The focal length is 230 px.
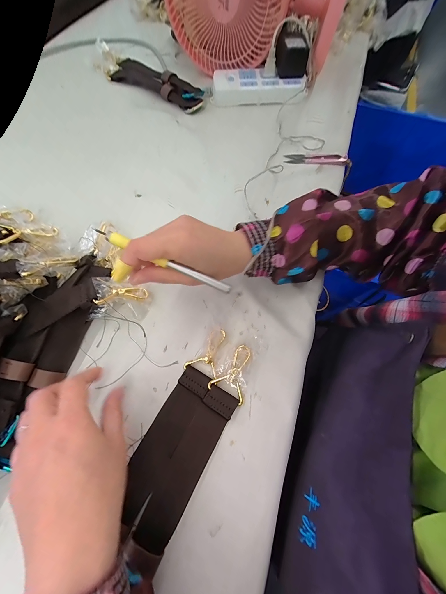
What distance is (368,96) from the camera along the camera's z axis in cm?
107.0

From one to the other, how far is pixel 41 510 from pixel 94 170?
0.47 meters

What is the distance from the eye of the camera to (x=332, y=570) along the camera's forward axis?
0.17 m

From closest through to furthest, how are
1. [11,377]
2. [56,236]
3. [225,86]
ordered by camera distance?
[11,377]
[56,236]
[225,86]

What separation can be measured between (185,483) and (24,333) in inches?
9.14

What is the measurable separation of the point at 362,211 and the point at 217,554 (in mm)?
364

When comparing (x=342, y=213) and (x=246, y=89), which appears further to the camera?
(x=246, y=89)

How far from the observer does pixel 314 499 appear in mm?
202

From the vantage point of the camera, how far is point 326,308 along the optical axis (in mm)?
502

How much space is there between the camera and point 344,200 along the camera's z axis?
25.7cm

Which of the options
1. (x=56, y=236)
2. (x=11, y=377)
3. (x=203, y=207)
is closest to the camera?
(x=11, y=377)

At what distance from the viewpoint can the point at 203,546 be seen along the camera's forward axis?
0.21m

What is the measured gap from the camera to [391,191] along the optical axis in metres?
0.26

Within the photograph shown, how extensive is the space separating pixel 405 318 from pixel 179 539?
31.4cm

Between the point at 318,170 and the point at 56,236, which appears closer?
the point at 56,236

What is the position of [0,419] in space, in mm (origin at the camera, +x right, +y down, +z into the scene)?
(-218, 120, 221)

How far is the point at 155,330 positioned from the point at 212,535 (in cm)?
20.9

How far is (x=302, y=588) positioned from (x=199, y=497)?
3.95 inches

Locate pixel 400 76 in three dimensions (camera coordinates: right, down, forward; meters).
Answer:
(0.750, -0.932, 0.953)

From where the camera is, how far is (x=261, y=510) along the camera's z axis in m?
0.22

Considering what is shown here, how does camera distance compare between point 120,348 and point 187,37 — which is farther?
point 187,37

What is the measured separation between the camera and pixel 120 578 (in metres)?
0.13

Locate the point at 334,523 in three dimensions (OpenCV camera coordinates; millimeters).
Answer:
(89, 183, 182)
